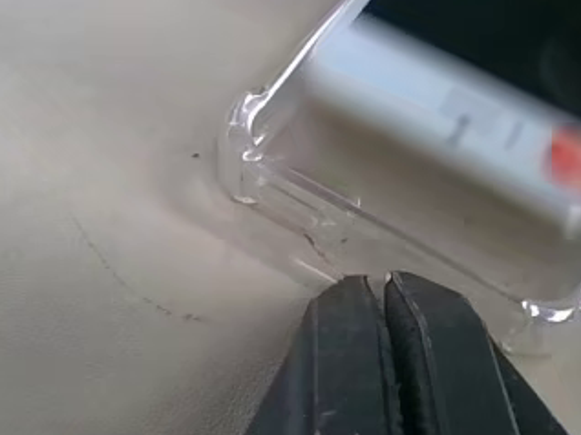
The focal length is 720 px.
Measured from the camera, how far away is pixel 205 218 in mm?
109

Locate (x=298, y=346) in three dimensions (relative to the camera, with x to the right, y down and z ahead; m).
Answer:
(0.001, 0.014, 0.078)

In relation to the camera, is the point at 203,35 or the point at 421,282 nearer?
the point at 421,282

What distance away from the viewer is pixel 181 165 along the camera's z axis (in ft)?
0.37

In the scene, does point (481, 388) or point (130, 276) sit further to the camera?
point (130, 276)

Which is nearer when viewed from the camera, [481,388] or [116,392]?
[481,388]

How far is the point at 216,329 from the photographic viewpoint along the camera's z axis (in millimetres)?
100

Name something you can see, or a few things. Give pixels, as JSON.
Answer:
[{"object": "clear plastic phone case", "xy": [282, 178]}]

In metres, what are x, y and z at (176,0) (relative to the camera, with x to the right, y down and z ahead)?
(-0.020, -0.038, 0.131)

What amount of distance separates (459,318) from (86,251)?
0.182 ft

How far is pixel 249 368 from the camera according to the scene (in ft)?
0.32

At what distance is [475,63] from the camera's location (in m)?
0.11

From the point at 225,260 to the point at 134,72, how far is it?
3.8 cm

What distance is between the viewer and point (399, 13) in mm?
116

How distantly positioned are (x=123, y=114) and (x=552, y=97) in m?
0.07

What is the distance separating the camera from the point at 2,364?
94 mm

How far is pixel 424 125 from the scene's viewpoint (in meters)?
0.11

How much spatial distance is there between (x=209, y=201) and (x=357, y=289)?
0.03m
